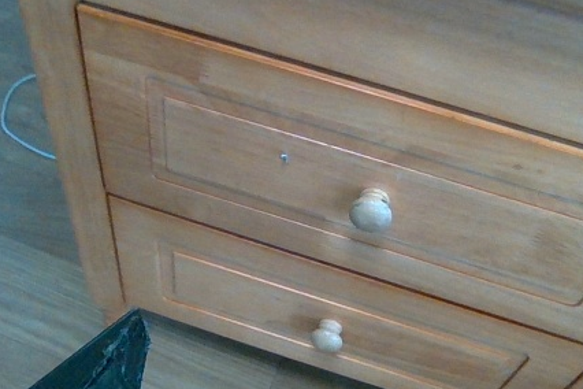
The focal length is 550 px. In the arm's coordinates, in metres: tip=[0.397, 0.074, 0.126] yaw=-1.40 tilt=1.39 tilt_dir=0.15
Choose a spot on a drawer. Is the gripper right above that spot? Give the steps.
Drawer: pixel (247, 160)
Going straight down, the gripper lands: below the picture
Error right in the picture ≈ -0.036 m
Error up in the picture ≈ 0.211 m
Picture right, in the arm's axes = (cos(yaw), sin(yaw)) = (cos(-1.40), sin(-1.40)) = (0.170, -0.985)
Picture up, in the arm's axes = (-sin(yaw), cos(yaw)) = (0.985, 0.170)
Move = error right * picture right + error up * picture up = -0.036 * (0.170, -0.985) + 0.211 * (0.985, 0.170) = (0.202, 0.071) m
New position = tip + move = (0.397, 0.074) + (0.202, 0.071) = (0.599, 0.145) m
Length of the move = sqrt(0.202^2 + 0.071^2) = 0.214 m
Lined up (within 0.02 m)? 0.214 >= 0.02, so no
